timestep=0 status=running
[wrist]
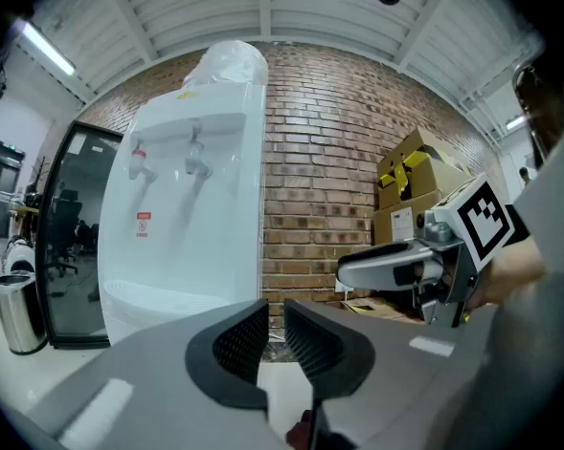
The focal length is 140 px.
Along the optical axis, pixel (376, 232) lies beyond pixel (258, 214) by 40.0 cm.
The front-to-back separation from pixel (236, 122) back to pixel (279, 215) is 39.3 cm.
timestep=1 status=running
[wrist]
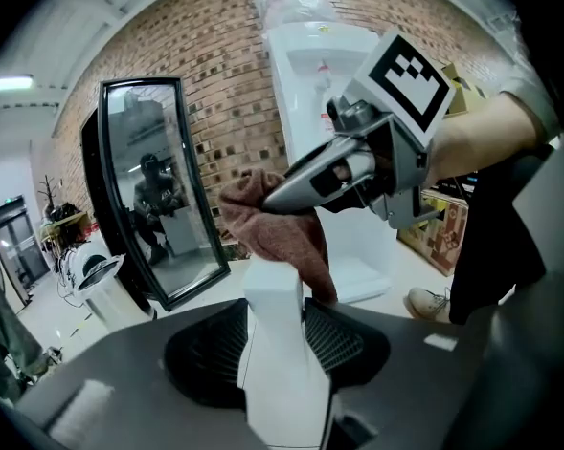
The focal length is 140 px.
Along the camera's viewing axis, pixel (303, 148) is 28.7 cm out.
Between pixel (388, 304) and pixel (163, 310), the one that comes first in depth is pixel (388, 304).
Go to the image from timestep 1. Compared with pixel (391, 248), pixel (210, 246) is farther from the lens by 23.9 cm.
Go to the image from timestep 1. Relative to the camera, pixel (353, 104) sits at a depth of 8.7 cm.
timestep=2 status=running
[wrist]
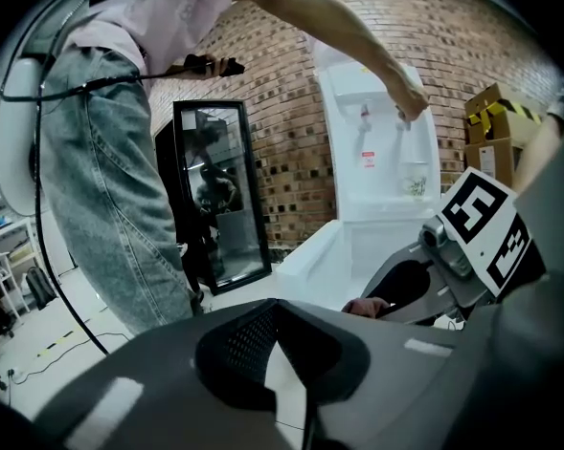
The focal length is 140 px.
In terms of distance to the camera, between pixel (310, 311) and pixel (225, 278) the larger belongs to pixel (225, 278).
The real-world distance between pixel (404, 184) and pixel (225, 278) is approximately 88.9 cm.
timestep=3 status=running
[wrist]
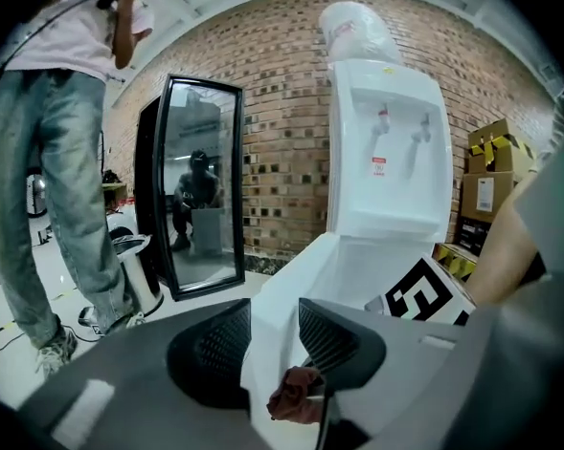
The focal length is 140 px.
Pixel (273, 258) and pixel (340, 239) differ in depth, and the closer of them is pixel (340, 239).
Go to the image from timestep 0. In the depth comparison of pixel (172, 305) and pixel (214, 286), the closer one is pixel (172, 305).
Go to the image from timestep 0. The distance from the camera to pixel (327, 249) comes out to 59.0 cm.
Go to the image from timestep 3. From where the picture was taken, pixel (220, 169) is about 60.4 cm away.
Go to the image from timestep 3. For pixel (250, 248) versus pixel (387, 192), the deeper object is pixel (250, 248).
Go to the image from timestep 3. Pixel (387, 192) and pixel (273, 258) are 67.1 cm apart.
